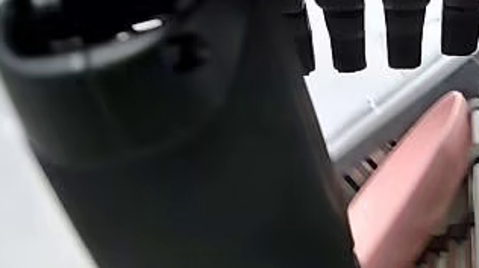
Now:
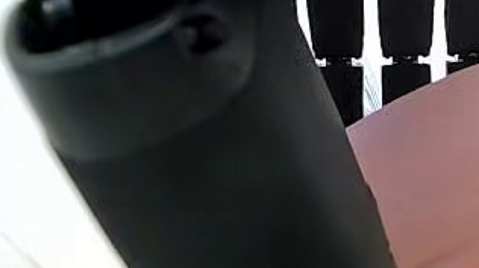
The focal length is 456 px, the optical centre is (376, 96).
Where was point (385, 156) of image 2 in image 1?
hidden
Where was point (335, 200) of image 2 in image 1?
on the gripper
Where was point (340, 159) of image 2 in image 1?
on the gripper
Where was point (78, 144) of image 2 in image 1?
on the gripper
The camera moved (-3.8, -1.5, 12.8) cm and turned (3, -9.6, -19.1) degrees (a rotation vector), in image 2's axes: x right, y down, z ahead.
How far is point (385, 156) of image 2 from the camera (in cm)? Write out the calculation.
Same point in image 1: hidden, so can't triangulate
Depth ≈ 10.6 cm
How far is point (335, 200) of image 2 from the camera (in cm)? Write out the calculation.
Same point in image 1: it moves with the camera, so can't triangulate
Depth ≈ 6.0 cm
